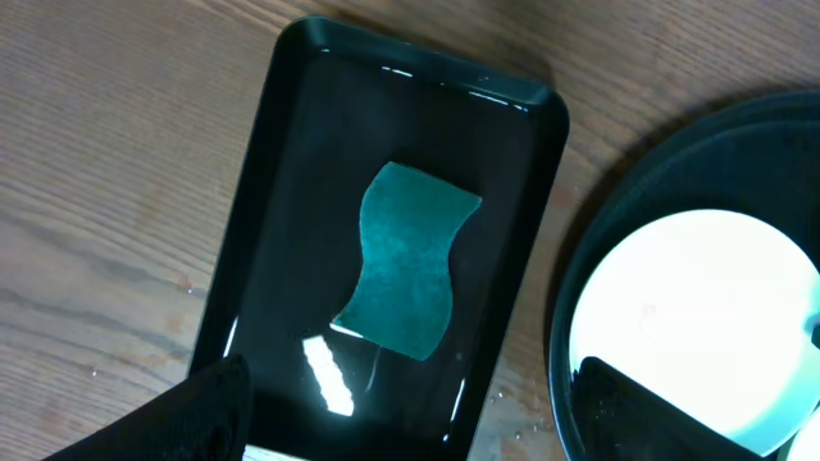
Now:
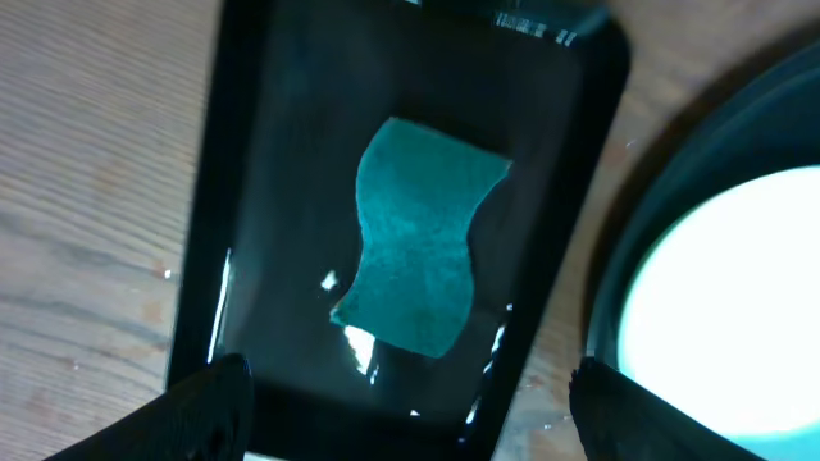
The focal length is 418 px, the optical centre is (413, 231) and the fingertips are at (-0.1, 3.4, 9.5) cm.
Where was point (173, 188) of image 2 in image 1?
[206, 215]
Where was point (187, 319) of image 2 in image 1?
[208, 328]
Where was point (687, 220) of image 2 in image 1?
[620, 247]
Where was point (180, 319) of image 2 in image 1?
[202, 328]
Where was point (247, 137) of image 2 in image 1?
[274, 175]
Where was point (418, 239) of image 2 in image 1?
[409, 256]
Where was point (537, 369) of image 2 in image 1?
[506, 380]
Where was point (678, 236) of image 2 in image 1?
[614, 260]
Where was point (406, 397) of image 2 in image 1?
[395, 400]
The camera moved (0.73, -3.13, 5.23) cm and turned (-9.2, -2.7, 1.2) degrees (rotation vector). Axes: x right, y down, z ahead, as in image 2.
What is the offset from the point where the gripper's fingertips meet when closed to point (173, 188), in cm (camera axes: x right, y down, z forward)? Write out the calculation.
Same point in image 1: (206, 215)
Lens distortion: small
Without the rotation = (206, 215) rotated by (9.2, 2.7, -1.2) degrees = (226, 152)
Disparity in x = 226 − 173 = 53 px
Pixels from centre = 226 − 413 = -187 px
Depth = (focal length × move right − pixels from centre × move ahead) / disparity = (418 × 0.73 − (-187) × 5.23) / 53 = (305.14 − (-978.01)) / 53 = 1283.15 / 53 = 24.2 cm
Right of the camera = (x − centre x) × depth / focal length = (173 − 413) × 24.2 / 418 = -13.9 cm
Down from the camera = (y − centre y) × depth / focal length = (188 − 231) × 24.2 / 418 = -2.5 cm
Offset = (right, down, depth) − fingertips = (-13.9, -2.5, 24.2) − (-0.1, 3.4, 9.5) = (-13.8, -5.9, 14.7) cm
If I closed now, would that point be between the fingertips? no
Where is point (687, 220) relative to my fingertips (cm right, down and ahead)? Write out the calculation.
Same point in image 1: (620, 247)
Lens distortion: small
Without the rotation = (620, 247) rotated by (9.2, 2.7, -1.2) degrees = (646, 174)
Disparity in y = 174 − 220 = -46 px
Pixels from centre = 174 − 231 = -57 px
Depth = (focal length × move down − pixels from centre × move ahead) / disparity = (418 × (-3.13) − (-57) × 5.23) / (-46) = (-1308.34 − (-298.11)) / (-46) = -1010.23 / (-46) = 22.0 cm
Right of the camera ≈ 14.6 cm
Down from the camera ≈ -0.6 cm
Offset = (right, down, depth) − fingertips = (14.6, -0.6, 22.0) − (-0.1, 3.4, 9.5) = (14.7, -4.0, 12.5) cm
If I closed now, would that point be between the fingertips? no
